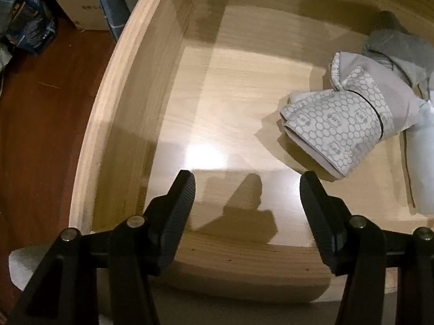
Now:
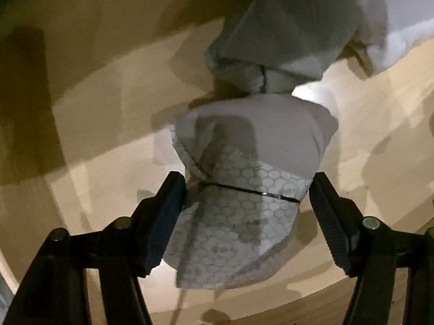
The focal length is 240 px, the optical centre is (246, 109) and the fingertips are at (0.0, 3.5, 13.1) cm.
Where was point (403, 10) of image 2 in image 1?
out of view
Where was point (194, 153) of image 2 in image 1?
[342, 72]
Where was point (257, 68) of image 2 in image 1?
[389, 61]
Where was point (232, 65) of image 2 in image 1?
[376, 54]
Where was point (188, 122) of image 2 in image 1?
[350, 56]
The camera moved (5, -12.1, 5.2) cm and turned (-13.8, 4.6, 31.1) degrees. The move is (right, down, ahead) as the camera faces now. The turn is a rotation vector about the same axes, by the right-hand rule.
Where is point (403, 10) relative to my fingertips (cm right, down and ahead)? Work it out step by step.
Same point in image 1: out of view, so can't triangulate
Estimated depth ≈ 11.4 cm
Right of the camera ≈ 9.6 cm
Down from the camera ≈ -6.1 cm
Offset = (right, down, depth) - fingertips = (9.6, -6.1, 11.4) - (0.0, 3.5, 13.1) = (9.6, -9.6, -1.7) cm
Would closing now pinch that exact spot? no
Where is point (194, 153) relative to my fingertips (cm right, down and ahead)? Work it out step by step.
Same point in image 1: (342, 72)
Lens distortion: small
With the camera's turn undone = (342, 72) rotated by (13.8, -4.6, -31.1) degrees = (278, -30)
Shift in y = -30 - 153 = -183 px
Pixels from centre = -30 - 109 = -139 px
Depth = (focal length · move down - pixels from centre · move ahead) / shift = (240 · (-12.1) - (-139) · 5.2) / (-183) = (-2904 - (-722.8)) / (-183) = -2181.2 / (-183) = 11.9 cm
Right of the camera = (x - centre x) · depth / focal length = (194 - 246) · 11.9 / 240 = -2.6 cm
Down from the camera = (y - centre y) · depth / focal length = (153 - 109) · 11.9 / 240 = 2.2 cm
Offset = (right, down, depth) - fingertips = (-2.6, 2.2, 11.9) - (0.0, 3.5, 13.1) = (-2.6, -1.3, -1.2) cm
Would closing now pinch that exact spot? maybe
